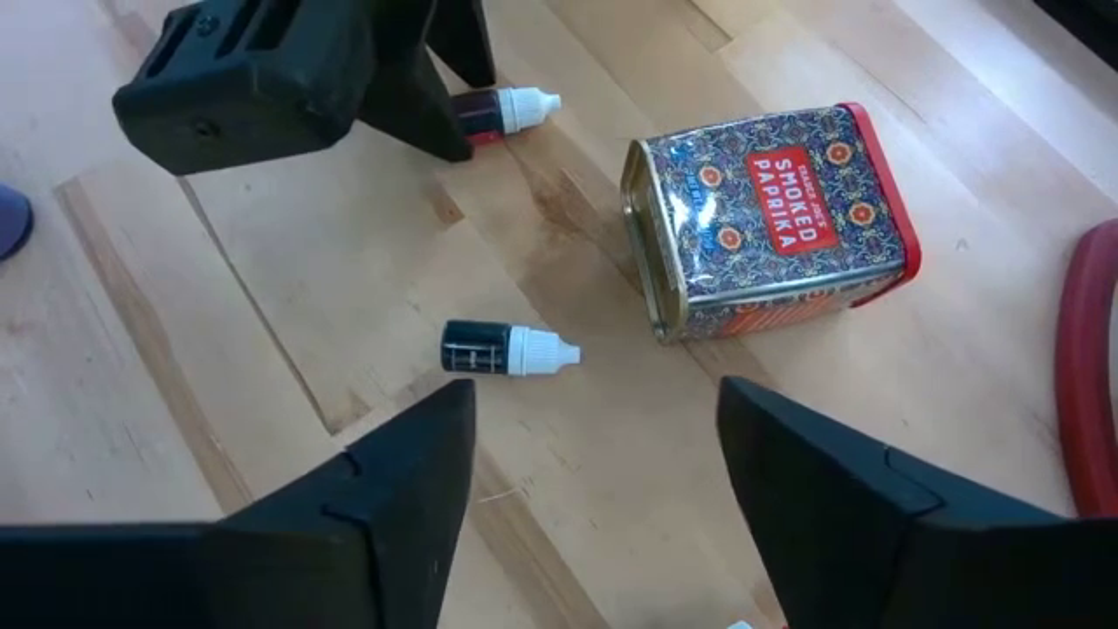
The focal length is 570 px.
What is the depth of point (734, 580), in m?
0.192
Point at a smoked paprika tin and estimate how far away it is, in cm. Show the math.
Pixel: (774, 236)
Edges: (747, 119), (792, 322)
Span in pixels = √((792 - 747)² + (322 - 119)²) = 208 px
Real span ≈ 7.1 cm
Depth = focal length × real span / span in pixels = 570 × 7.1 / 208 = 19.5 cm
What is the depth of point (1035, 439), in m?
0.206
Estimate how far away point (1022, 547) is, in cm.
4.7
